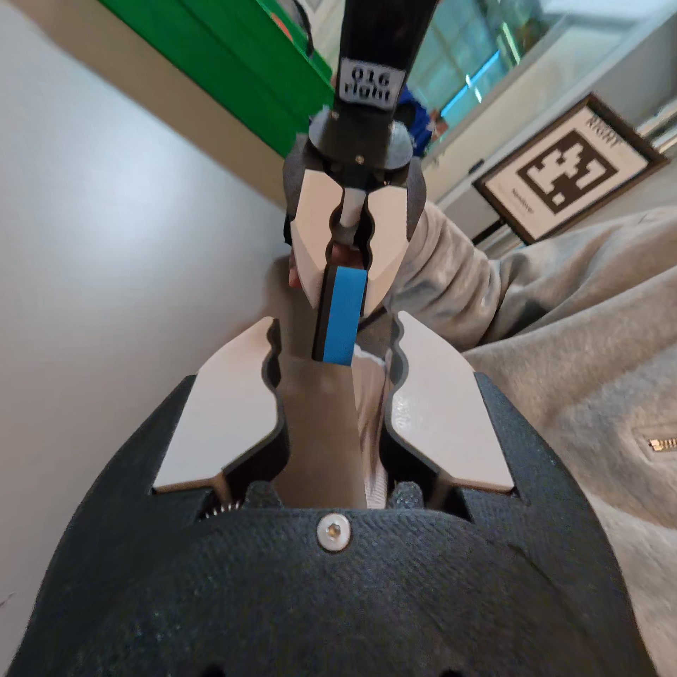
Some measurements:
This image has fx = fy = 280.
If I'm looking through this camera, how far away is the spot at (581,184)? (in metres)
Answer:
roughly 0.674m
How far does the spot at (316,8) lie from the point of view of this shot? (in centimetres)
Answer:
roughly 480.9cm
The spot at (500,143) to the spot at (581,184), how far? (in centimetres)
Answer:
roughly 287.3cm
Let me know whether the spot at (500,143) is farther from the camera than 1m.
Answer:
yes
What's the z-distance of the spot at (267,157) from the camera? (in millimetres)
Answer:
roughly 362mm
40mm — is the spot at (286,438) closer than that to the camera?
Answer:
no
